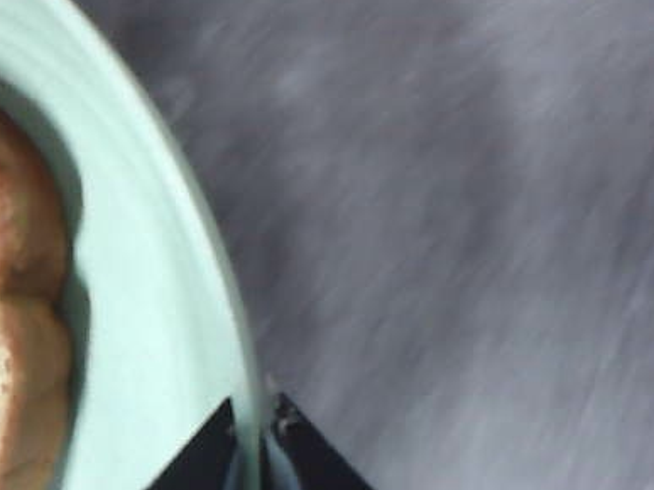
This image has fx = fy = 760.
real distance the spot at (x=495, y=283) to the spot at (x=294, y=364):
58mm
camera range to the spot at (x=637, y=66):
196mm
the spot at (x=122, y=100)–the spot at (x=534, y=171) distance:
122mm
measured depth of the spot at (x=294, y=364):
210mm
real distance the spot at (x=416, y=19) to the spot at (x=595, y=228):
74mm
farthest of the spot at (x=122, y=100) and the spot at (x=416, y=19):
the spot at (x=416, y=19)
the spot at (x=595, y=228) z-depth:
193mm
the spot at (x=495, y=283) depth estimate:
198mm
